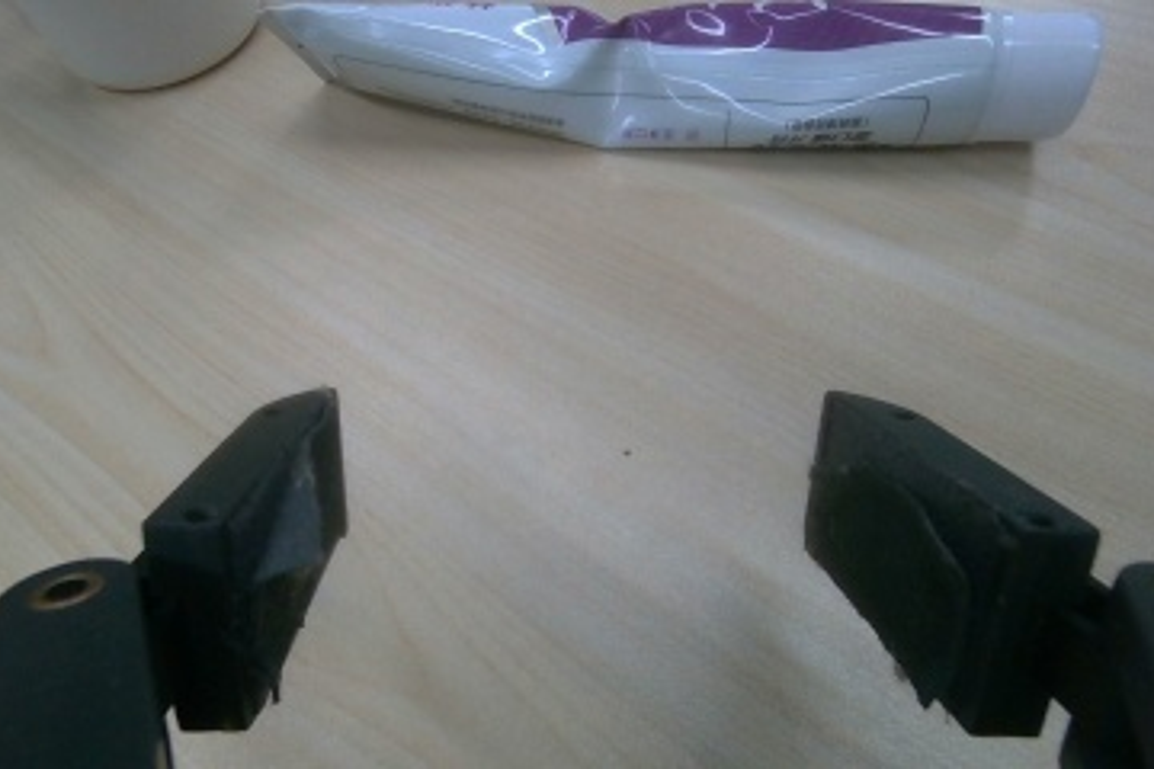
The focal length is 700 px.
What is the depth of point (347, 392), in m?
0.160
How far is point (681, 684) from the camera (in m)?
0.121
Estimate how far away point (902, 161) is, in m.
0.175
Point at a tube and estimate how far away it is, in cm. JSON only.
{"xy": [783, 75], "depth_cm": 16.7}
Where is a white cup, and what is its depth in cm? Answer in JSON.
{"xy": [133, 43], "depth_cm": 20.6}
